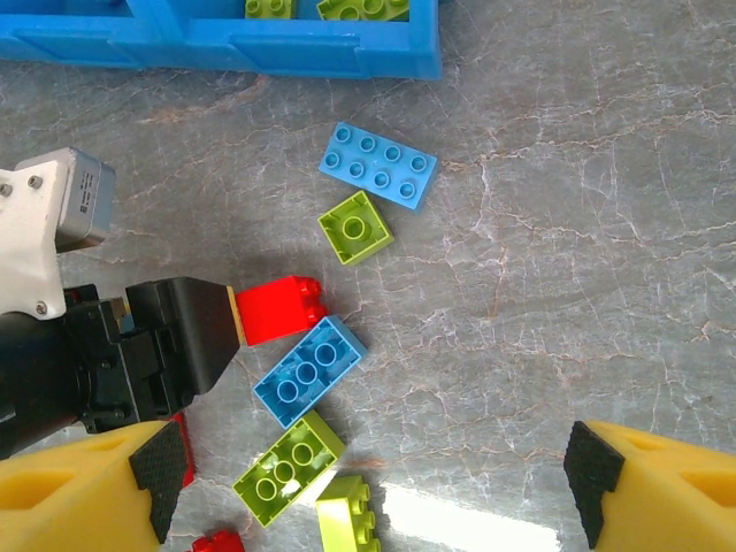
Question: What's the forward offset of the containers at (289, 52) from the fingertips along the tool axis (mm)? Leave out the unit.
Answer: 204

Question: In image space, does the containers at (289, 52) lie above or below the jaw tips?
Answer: above

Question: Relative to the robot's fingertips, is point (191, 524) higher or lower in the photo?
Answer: lower

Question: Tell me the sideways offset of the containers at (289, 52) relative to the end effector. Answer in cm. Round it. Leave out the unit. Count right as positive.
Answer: -5

